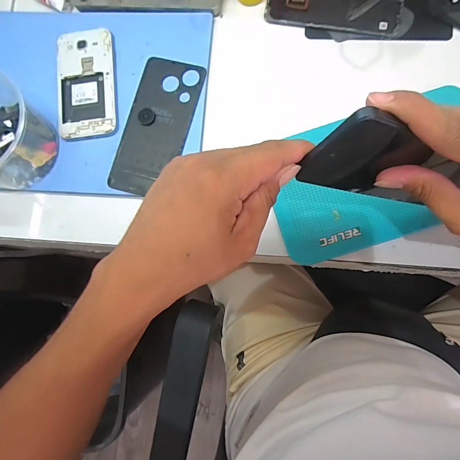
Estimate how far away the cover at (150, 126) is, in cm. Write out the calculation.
Edges: (179, 61), (136, 196)
True span across the view ≈ 15.8 cm
Span in pixels = √((179 - 136)² + (196 - 61)²) = 142 px
Focal length ≈ 320 px
Depth = focal length × true span / span in pixels = 320 × 15.8 / 142 = 35.6 cm
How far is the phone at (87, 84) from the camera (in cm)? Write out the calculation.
Edges: (85, 30), (89, 138)
True span across the view ≈ 12.4 cm
Span in pixels = √((89 - 85)² + (138 - 30)²) = 108 px
Depth = focal length × true span / span in pixels = 320 × 12.4 / 108 = 36.7 cm
